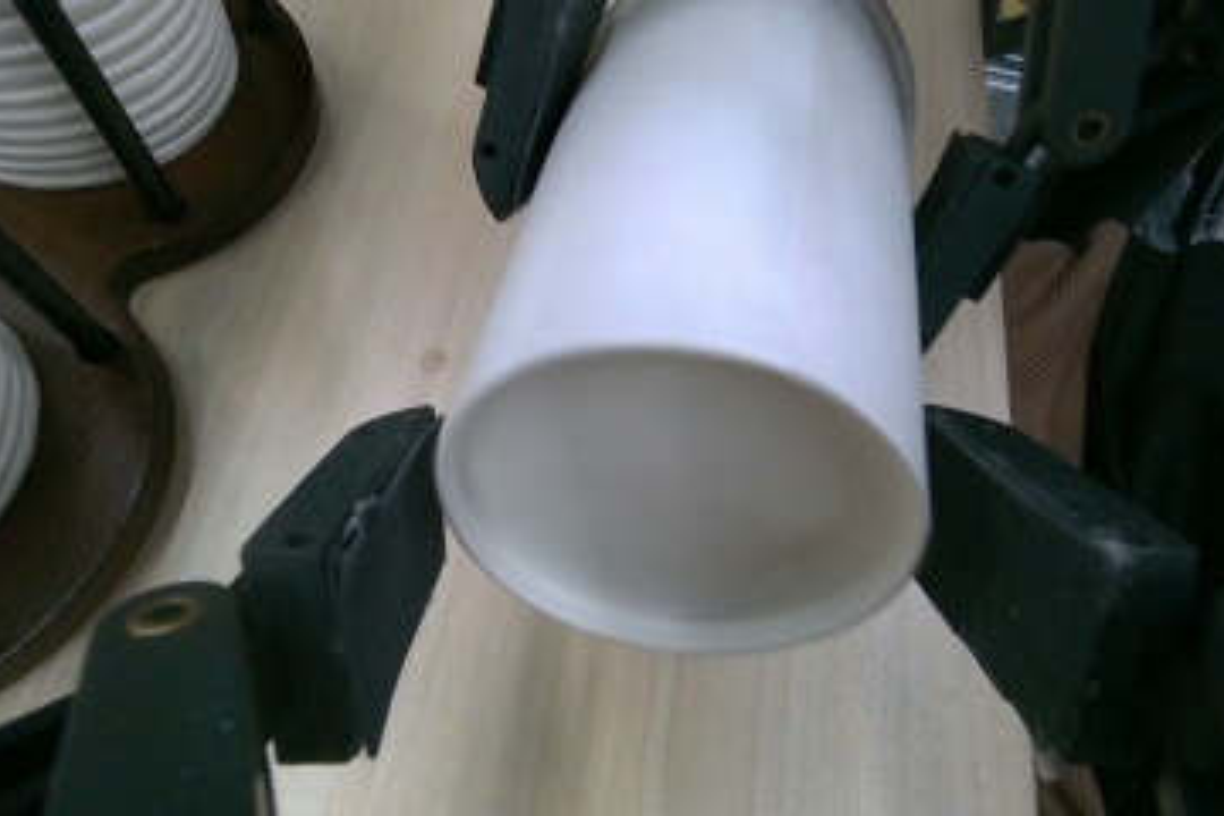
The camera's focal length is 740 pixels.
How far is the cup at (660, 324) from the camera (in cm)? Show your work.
Real size ≈ 4.9 cm
Edges: (487, 324), (916, 324)
Size in pixels = 916 - 487 = 429 px
Distance = focal length * real size / size in pixels = 740 * 4.9 / 429 = 8.5 cm
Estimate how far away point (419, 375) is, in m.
0.179
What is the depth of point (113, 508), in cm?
14.8
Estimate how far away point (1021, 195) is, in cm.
10.5
